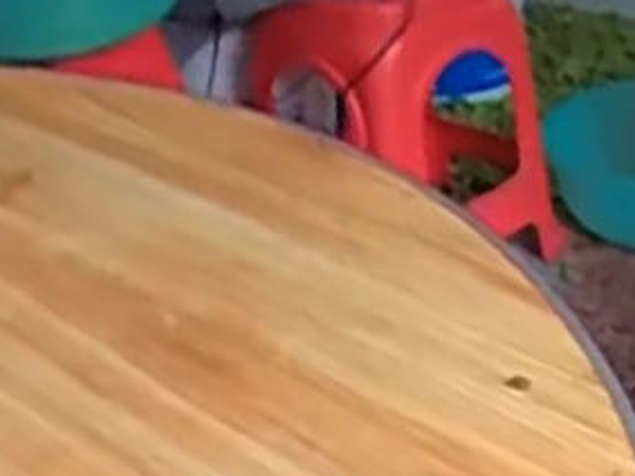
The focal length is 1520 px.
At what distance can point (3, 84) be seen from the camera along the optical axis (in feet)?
3.302

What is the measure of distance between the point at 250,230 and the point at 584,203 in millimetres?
1546

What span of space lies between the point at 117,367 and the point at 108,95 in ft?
1.074

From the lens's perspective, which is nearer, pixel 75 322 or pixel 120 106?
pixel 75 322

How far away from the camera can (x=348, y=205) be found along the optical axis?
798 mm

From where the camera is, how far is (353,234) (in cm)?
77.0

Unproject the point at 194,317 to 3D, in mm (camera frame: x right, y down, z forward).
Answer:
(-56, 37, 706)

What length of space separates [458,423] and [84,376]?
17.4 centimetres

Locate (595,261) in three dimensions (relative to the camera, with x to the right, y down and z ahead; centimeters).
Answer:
(40.8, 3.4, 221.1)

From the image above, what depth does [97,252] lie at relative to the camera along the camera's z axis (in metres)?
0.774

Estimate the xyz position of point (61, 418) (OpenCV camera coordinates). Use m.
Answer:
(-0.106, 0.075, 0.643)

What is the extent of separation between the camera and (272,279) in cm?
73.9

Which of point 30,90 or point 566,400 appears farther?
point 30,90

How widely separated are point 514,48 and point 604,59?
0.624 meters

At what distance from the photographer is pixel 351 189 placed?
813 millimetres

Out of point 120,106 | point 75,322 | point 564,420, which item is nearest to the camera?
point 564,420

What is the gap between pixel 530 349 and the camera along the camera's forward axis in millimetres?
646

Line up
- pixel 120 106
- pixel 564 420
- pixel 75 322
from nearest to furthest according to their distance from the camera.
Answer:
pixel 564 420
pixel 75 322
pixel 120 106

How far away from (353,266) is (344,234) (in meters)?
0.035

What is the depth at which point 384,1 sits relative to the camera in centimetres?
193.4

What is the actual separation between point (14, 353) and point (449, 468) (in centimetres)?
22.5

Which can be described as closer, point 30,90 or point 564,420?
point 564,420

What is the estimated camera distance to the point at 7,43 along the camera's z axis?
184.2 cm
